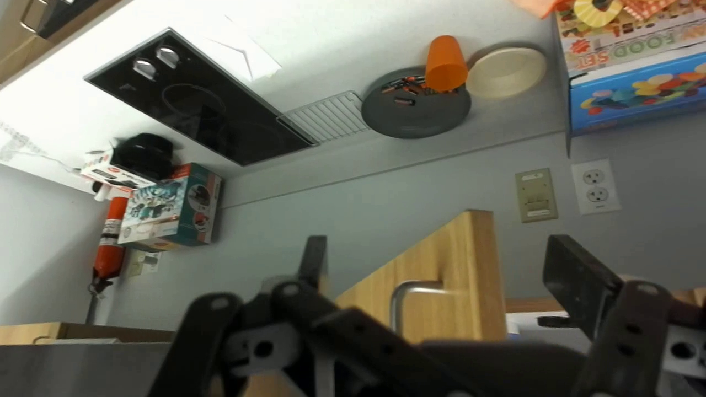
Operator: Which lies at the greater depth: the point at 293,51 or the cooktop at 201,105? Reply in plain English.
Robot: That's the cooktop at 201,105.
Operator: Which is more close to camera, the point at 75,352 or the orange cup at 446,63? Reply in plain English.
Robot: Pretty sure it's the point at 75,352.
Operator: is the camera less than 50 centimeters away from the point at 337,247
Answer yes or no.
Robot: no
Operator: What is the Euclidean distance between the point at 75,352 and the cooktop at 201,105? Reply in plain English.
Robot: Estimated: 65.3 centimeters.
